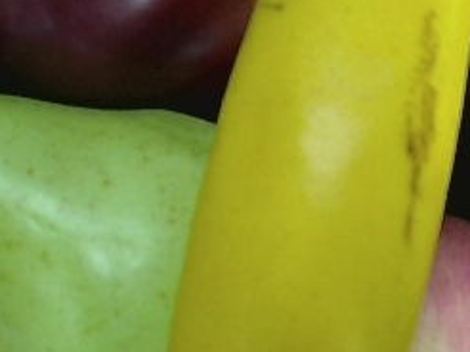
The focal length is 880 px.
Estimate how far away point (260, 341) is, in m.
0.141
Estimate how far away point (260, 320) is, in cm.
14.1
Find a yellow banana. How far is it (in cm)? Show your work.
Pixel: (314, 232)
Opposite edges: (222, 106), (451, 158)
Apparent span = √((451 − 222)² + (158 − 106)²) = 235 px
Actual span ≈ 4.0 cm
Distance from the camera = focal length × actual span ÷ apparent span = 880 × 4.0 ÷ 235 = 15.0 cm
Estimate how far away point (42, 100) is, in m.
0.186
